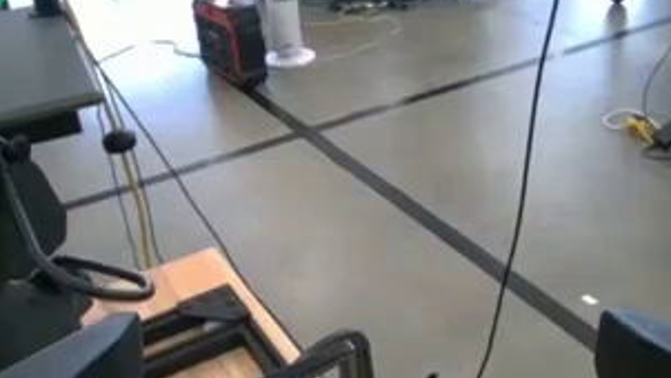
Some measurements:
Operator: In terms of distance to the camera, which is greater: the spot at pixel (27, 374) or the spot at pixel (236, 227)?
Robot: The spot at pixel (236, 227)
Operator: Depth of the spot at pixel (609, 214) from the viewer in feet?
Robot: Around 7.9 feet
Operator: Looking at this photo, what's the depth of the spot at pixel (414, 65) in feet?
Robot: Around 12.2 feet
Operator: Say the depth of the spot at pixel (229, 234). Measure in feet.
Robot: Around 8.1 feet
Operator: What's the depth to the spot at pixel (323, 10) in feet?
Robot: Around 15.4 feet
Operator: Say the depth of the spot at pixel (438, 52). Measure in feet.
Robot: Around 12.6 feet
